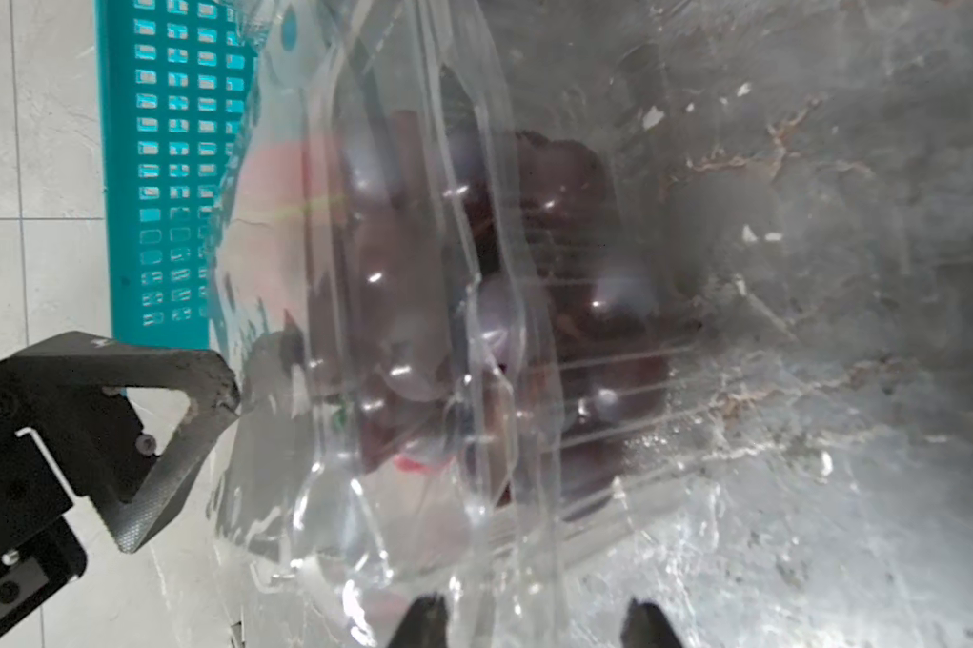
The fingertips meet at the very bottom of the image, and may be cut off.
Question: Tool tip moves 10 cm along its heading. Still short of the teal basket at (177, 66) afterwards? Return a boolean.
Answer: True

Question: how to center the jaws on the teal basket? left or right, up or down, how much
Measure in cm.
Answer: Left: 17.7 cm, up: 2.9 cm

